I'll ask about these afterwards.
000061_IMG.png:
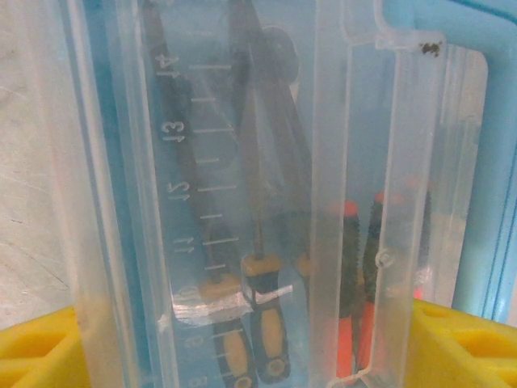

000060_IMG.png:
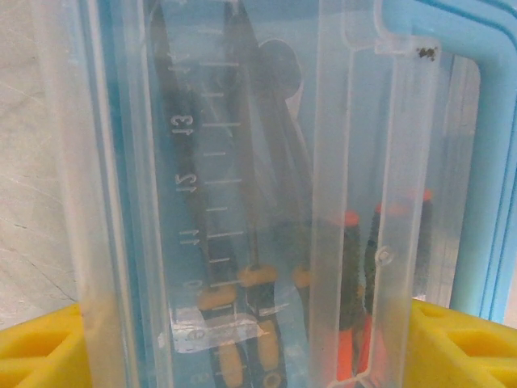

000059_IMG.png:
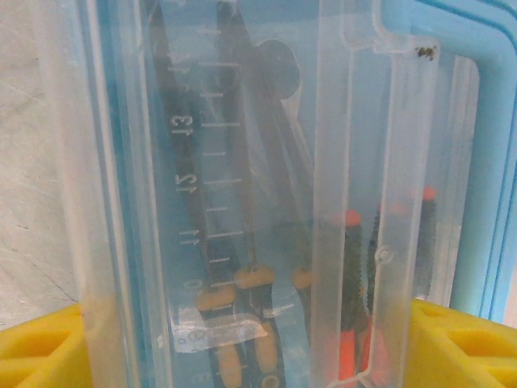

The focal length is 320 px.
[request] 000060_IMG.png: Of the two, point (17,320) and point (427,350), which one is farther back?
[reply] Point (17,320).
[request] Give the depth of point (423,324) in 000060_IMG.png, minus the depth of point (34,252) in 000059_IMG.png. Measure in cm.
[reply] -7.8 cm.
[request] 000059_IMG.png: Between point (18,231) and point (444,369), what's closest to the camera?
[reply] Point (444,369).
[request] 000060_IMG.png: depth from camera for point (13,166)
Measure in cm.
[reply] Approximately 14.0 cm.
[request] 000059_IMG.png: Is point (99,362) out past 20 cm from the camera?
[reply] No.
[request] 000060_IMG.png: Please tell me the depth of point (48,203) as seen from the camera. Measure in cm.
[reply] Approximately 14.9 cm.
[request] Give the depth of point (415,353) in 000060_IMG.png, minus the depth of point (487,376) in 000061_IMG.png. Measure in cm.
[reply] 2.1 cm.
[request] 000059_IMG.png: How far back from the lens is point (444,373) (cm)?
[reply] Approximately 6.4 cm.
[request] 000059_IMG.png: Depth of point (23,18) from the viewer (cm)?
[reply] Approximately 13.1 cm.
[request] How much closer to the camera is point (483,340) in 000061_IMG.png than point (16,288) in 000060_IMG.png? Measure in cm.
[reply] 8.1 cm.
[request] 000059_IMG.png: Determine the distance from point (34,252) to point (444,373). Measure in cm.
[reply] Approximately 16.9 cm.
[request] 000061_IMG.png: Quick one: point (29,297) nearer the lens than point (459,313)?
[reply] No.
